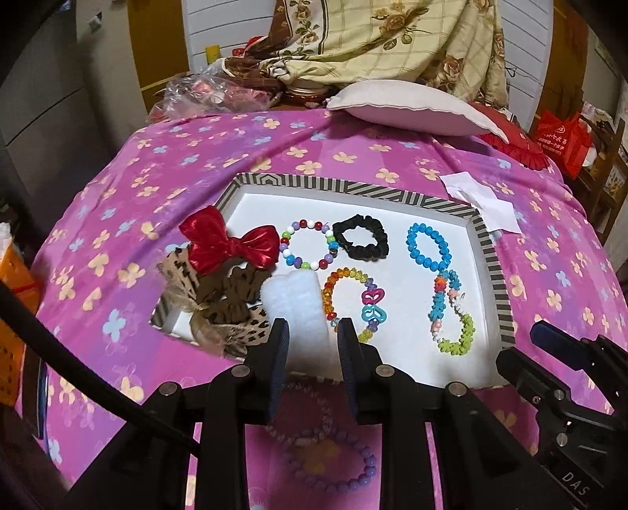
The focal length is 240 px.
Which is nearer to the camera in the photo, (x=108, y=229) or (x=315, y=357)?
(x=315, y=357)

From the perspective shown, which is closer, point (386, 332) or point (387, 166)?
point (386, 332)

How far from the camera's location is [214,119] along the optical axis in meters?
0.563

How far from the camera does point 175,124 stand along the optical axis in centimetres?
54.6

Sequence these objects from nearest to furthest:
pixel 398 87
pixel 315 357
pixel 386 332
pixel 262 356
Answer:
pixel 262 356
pixel 315 357
pixel 386 332
pixel 398 87

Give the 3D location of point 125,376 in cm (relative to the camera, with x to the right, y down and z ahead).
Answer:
(-19.4, 11.6, 17.1)

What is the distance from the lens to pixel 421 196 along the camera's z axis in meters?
0.275

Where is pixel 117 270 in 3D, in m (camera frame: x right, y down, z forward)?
(-0.256, 0.009, 0.237)

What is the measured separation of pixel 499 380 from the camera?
6.11 inches

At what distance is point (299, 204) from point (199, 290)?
174 mm

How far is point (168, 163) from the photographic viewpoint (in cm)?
41.2

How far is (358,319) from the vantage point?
21.7 cm

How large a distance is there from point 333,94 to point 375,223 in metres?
0.667

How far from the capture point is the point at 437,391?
0.069 m

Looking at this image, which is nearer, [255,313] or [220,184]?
[255,313]

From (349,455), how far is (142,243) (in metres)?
0.334

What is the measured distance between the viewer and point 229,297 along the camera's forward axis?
204 mm

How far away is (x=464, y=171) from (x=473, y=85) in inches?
26.23

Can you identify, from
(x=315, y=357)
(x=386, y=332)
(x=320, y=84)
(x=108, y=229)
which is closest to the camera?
(x=315, y=357)

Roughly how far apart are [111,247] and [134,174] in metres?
0.244

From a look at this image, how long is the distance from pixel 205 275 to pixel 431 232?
260mm

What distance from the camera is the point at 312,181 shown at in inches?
11.58

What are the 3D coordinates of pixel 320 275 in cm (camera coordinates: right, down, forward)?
(0.6, 1.2, 24.6)
